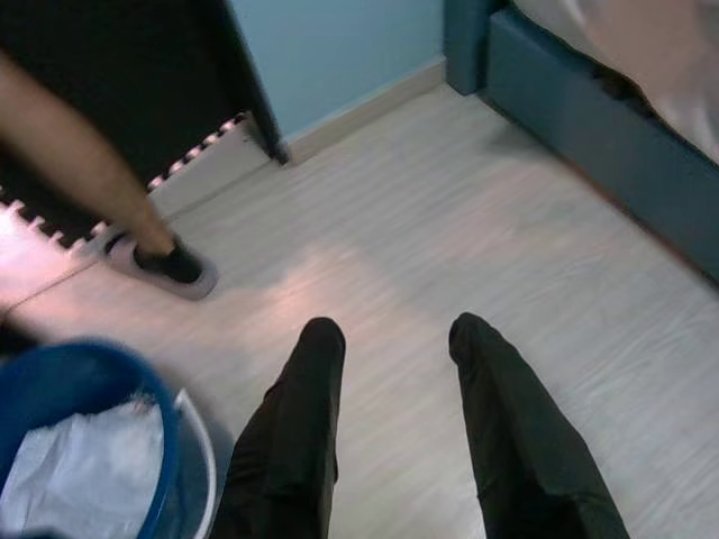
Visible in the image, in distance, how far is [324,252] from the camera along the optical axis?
0.864 m

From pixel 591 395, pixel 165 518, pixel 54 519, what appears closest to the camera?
pixel 165 518

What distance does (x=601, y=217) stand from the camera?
833 mm

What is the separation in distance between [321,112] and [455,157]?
28.1 centimetres

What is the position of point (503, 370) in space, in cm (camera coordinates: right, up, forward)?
(2.5, -1.7, 8.1)

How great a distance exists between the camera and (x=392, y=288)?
0.812 metres

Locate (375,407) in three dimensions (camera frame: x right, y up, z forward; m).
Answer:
(0.020, -0.209, 0.714)

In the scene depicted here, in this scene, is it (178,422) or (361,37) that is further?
(361,37)

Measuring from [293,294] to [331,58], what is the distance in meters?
0.437

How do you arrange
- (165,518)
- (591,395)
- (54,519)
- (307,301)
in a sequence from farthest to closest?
(307,301), (591,395), (54,519), (165,518)

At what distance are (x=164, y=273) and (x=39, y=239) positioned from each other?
1.164ft

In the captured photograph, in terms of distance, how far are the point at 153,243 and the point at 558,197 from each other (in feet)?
2.361

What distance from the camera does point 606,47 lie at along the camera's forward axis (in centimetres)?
64.6

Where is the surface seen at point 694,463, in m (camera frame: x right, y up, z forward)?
(0.450, -0.261, 0.631)

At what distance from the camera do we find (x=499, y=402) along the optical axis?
0.074 m

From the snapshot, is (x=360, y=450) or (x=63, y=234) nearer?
(x=360, y=450)

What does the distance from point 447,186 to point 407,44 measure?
11.72 inches

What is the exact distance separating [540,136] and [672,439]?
551mm

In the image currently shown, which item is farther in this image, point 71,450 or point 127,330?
point 127,330

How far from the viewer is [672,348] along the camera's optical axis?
0.707 metres

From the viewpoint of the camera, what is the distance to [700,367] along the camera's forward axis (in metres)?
0.688

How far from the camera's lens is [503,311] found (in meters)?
0.767

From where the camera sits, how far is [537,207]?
0.857 meters
